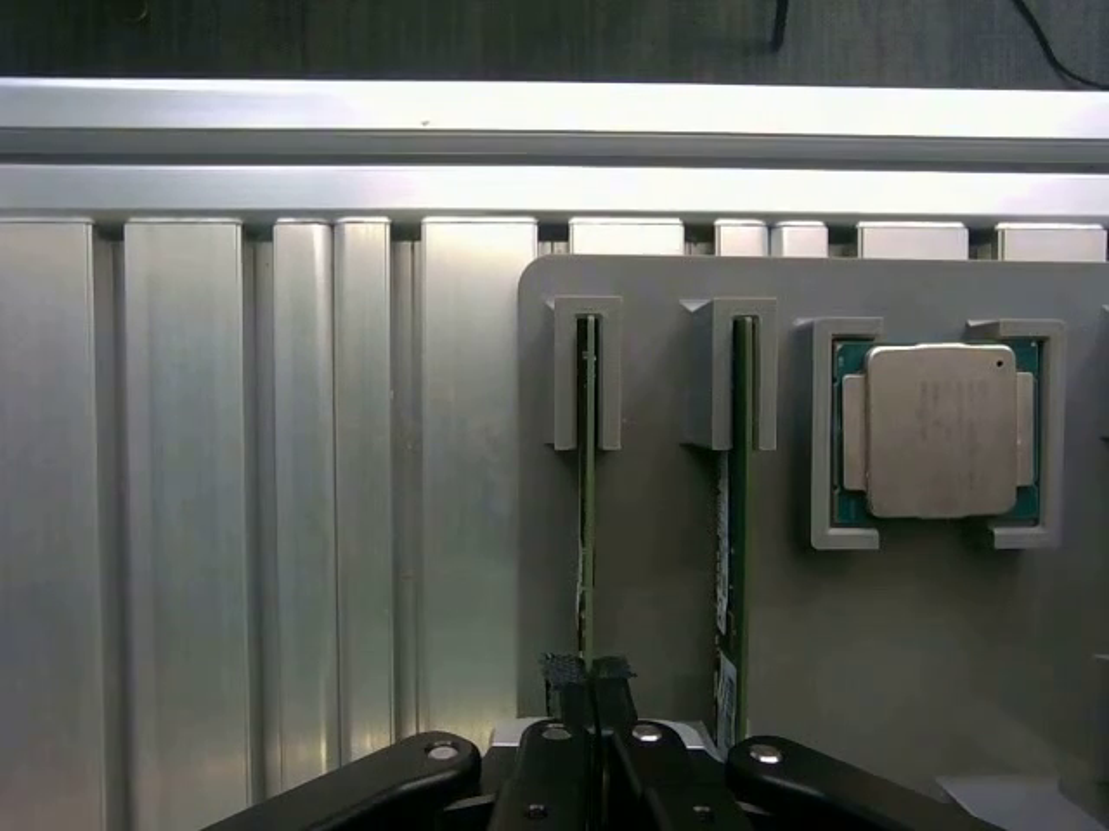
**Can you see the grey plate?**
yep

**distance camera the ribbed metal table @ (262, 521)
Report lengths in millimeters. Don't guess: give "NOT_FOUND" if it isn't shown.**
186 mm

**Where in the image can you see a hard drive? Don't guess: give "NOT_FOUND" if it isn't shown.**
NOT_FOUND

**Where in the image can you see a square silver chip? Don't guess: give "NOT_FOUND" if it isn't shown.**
(940, 431)

